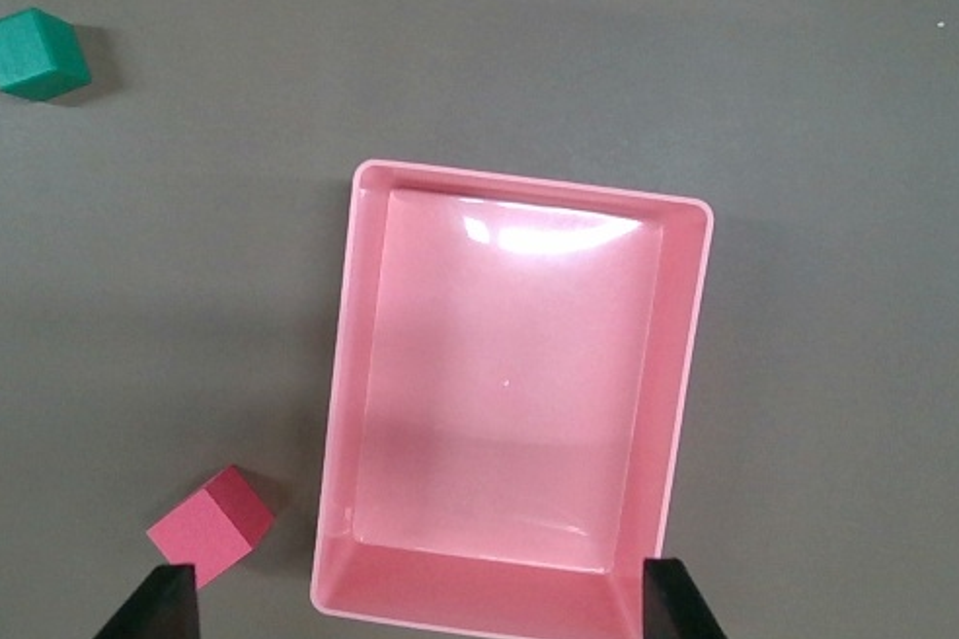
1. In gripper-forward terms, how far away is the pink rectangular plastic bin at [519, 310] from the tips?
44.0 cm.
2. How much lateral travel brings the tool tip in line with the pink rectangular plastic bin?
5.4 cm right or so.
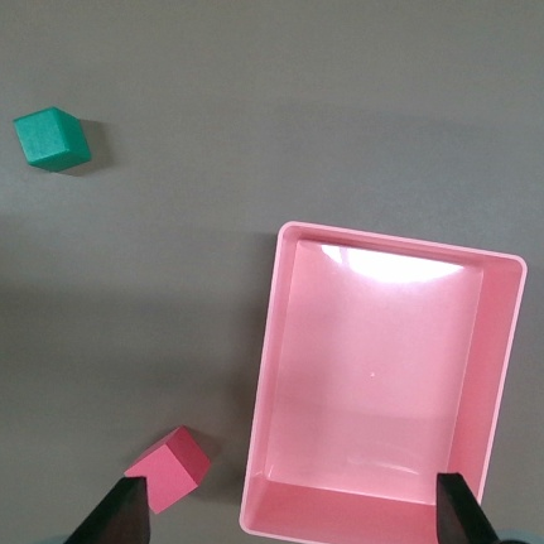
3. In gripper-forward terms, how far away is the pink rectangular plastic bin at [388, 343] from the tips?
40.5 cm.
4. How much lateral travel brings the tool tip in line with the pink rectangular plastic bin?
8.9 cm right or so.
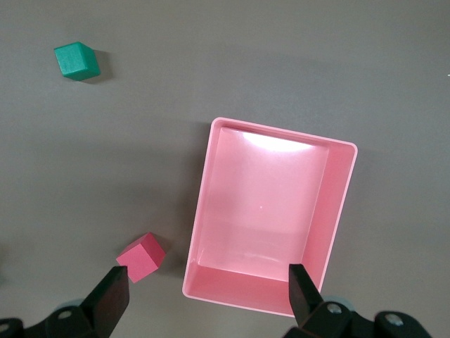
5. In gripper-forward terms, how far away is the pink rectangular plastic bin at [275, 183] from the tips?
38.1 cm.
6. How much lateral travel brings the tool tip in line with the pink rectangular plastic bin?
11.3 cm right or so.
